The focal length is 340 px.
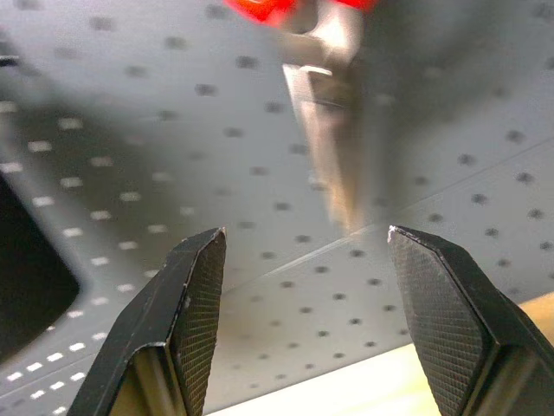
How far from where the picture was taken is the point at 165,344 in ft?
0.191

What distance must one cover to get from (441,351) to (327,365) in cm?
23.3

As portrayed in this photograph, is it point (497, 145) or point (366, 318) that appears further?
point (366, 318)

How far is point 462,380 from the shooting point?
0.213 ft

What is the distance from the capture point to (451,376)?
0.069 metres

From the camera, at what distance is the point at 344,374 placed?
28.4 cm

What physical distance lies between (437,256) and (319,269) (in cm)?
16.4

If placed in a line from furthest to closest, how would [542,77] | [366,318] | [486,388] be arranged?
[366,318], [542,77], [486,388]

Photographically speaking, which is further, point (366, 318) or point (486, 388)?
point (366, 318)

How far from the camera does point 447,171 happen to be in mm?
198

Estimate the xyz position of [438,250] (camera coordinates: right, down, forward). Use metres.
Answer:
(0.038, 0.009, 0.079)

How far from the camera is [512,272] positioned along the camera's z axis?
23.5 centimetres

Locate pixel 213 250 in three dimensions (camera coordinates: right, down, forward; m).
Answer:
(-0.016, 0.010, 0.088)

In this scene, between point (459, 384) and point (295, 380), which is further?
point (295, 380)

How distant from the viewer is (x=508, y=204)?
208mm

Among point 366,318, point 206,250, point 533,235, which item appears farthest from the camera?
point 366,318

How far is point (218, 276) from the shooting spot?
0.094 meters

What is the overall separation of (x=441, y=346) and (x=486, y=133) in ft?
0.512

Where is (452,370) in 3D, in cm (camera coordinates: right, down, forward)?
(3.6, 3.3, 6.9)

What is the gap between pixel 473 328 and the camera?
0.062m

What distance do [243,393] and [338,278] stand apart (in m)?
0.153

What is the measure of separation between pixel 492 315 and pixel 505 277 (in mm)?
215

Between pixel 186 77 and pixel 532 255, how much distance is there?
0.798 ft
